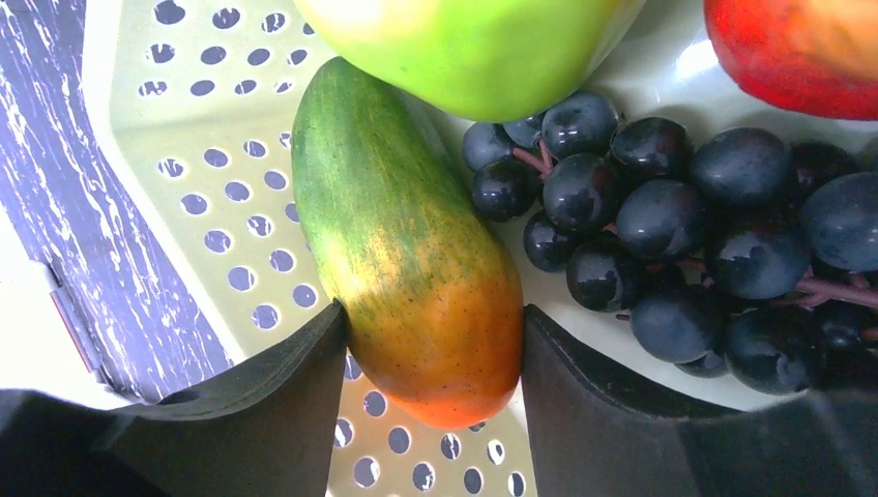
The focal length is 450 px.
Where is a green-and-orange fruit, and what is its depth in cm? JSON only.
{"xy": [414, 250], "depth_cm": 11.8}
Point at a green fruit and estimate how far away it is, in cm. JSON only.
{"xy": [477, 42], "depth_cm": 8.1}
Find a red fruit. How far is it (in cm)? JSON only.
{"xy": [797, 47], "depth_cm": 6.9}
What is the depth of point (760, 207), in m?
0.09
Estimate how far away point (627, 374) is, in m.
0.09
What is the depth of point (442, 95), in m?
0.10
